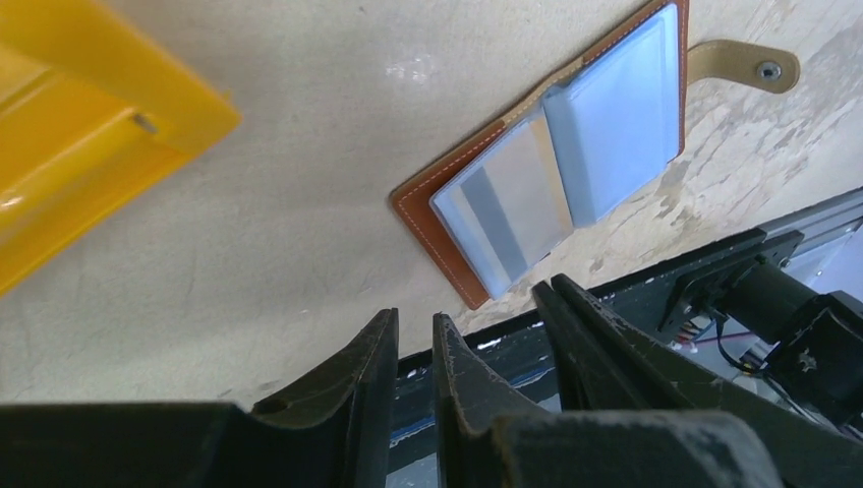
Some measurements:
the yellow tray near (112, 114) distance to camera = 3.3 inches
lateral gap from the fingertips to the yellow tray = left by 2.2 inches
